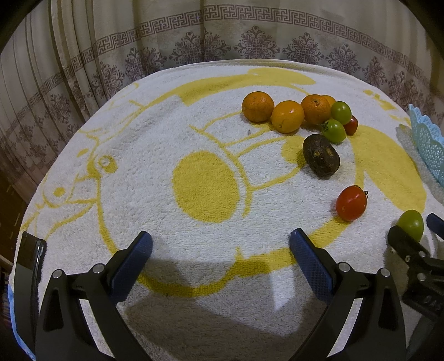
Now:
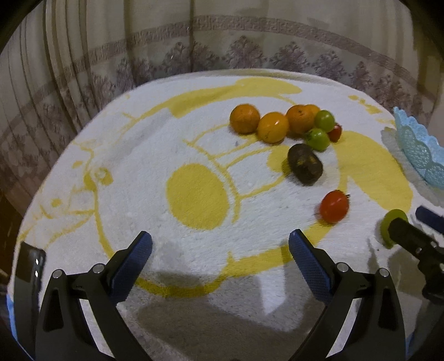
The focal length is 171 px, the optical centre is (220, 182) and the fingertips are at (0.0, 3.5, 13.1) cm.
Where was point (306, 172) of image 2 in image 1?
[322, 164]
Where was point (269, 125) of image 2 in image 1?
[284, 113]
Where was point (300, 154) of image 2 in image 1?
[317, 145]
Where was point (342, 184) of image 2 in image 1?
[359, 179]
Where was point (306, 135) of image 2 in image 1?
[322, 126]
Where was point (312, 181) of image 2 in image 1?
[328, 174]
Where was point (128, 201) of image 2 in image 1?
[132, 190]
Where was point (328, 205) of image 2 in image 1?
[346, 201]
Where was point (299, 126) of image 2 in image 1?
[315, 116]
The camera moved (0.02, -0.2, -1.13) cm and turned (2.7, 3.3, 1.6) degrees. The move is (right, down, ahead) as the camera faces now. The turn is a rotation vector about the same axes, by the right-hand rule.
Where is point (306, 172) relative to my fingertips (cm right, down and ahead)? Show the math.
In image 1: (322, 164)
Lens distortion: too large to triangulate
Depth by eye ≈ 14.1 cm
Right of the camera ≈ 7.8 cm
Down from the camera ≈ -1.0 cm
Offset = (right, down, depth) - fingertips = (7.8, -1.0, 14.1) - (0.0, 3.5, 13.1) = (7.8, -4.5, 1.0) cm
Between the fingers? no
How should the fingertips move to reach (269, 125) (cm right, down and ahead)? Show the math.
In image 1: (284, 113)
Lens distortion: too large to triangulate
Depth by eye ≈ 18.0 cm
Right of the camera ≈ 5.6 cm
Down from the camera ≈ -6.5 cm
Offset = (right, down, depth) - fingertips = (5.6, -6.5, 18.0) - (0.0, 3.5, 13.1) = (5.6, -10.0, 4.9) cm
Between the fingers? no
